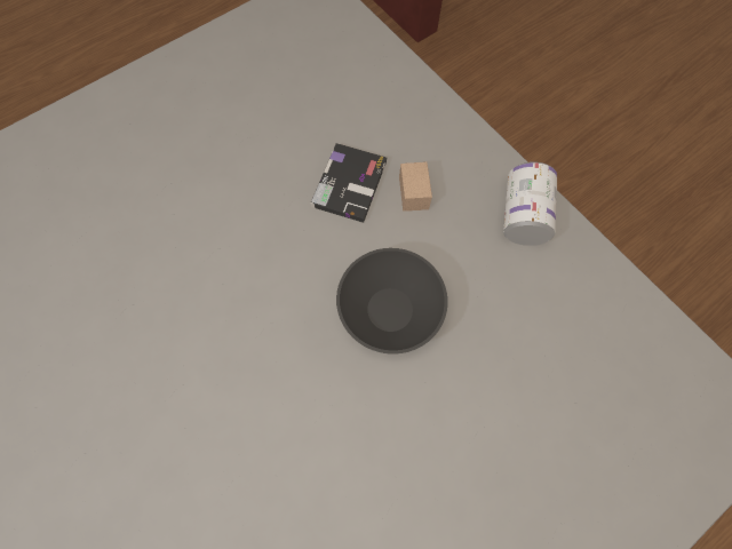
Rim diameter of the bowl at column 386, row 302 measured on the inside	5.7 in
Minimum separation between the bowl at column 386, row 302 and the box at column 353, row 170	3.4 in
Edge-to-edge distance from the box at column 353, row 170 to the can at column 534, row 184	7.8 in
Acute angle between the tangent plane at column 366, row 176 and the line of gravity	90°
